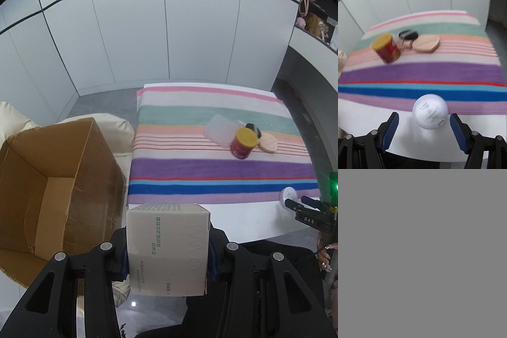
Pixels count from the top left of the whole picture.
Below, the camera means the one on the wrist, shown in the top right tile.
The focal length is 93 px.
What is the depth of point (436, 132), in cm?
14.4
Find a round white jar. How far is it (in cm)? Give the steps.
Position in the image: (430, 111)
Edges: (412, 116), (447, 107)
Apparent size = sqrt((447 - 412)^2 + (116 - 107)^2) = 36 px
Actual size ≈ 5.6 cm
Distance from the camera = focal length * actual size / apparent size = 93 * 5.6 / 36 = 14.5 cm
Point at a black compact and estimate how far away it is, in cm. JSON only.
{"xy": [408, 34], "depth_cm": 20.8}
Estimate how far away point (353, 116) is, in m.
0.19
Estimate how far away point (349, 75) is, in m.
0.26
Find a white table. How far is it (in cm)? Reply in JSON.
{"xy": [363, 115], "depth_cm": 18.5}
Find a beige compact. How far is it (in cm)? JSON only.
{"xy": [426, 43], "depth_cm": 20.6}
